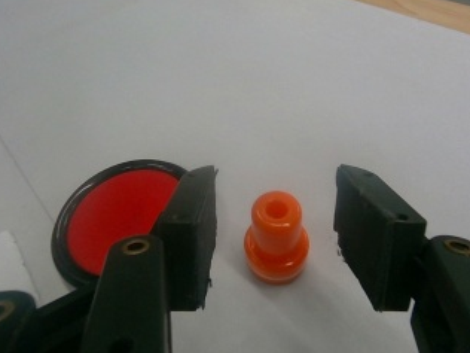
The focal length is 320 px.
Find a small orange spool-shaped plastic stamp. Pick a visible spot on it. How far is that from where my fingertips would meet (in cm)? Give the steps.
Where the fingertips would meet: pixel (273, 192), depth ≈ 11.2 cm
Small orange spool-shaped plastic stamp: pixel (275, 239), depth ≈ 11.3 cm
Ahead = object depth − fingertip depth = 11.3 − 11.2 = 0.1 cm
Right of the fingertips ≈ 0.1 cm
Down from the fingertips ≈ 1.6 cm
Distance = √(ahead² + right² + down²) = √(0.1² + 0.1² + 1.6²) = 1.6 cm
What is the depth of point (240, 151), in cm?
18.1
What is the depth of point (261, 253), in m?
0.13
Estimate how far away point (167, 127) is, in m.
0.20
